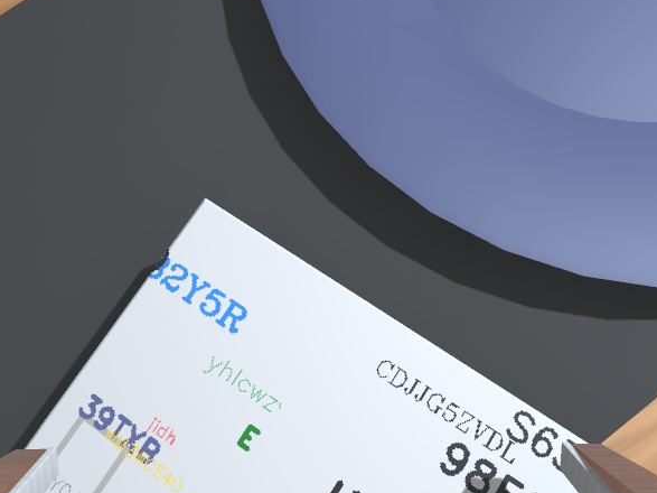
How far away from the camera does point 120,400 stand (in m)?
0.141

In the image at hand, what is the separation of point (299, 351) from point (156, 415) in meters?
0.038

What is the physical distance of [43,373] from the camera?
0.178 m

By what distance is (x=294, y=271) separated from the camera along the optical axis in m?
0.146

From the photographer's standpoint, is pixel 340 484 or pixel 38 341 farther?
pixel 38 341

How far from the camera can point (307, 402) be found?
0.455 feet

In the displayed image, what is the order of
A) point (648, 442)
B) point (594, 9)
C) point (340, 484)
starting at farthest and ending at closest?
point (594, 9)
point (648, 442)
point (340, 484)

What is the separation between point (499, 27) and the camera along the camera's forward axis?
7.62 inches

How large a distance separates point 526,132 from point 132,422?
0.139 m

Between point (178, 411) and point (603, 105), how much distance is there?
0.156 metres

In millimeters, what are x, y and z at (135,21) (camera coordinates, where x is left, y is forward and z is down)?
(68, 205, -79)

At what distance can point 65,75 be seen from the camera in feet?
0.660

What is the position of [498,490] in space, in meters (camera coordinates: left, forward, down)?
(-0.039, 0.132, 0.055)

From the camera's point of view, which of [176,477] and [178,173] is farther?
[178,173]

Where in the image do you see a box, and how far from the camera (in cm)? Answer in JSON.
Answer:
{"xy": [287, 407], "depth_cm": 13.9}

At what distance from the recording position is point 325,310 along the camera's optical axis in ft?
0.471

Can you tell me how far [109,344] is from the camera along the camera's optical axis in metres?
0.144

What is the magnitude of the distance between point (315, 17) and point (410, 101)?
1.62 inches
